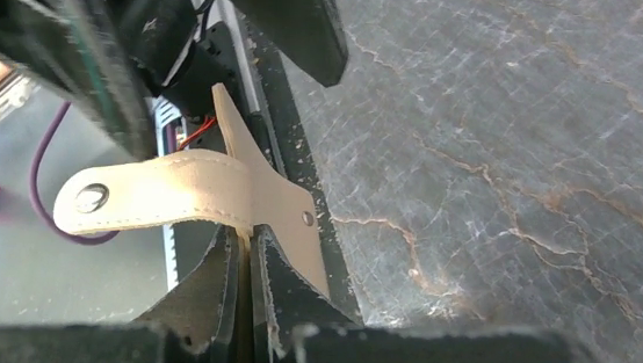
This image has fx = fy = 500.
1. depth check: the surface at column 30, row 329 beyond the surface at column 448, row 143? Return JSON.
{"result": false}
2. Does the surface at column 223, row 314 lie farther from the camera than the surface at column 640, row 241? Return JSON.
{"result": false}
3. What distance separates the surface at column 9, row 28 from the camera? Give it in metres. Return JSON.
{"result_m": 0.133}
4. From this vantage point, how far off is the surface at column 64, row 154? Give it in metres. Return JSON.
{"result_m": 0.612}
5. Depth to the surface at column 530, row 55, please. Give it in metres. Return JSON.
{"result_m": 0.366}
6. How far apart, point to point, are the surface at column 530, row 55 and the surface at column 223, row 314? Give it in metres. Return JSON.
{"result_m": 0.344}
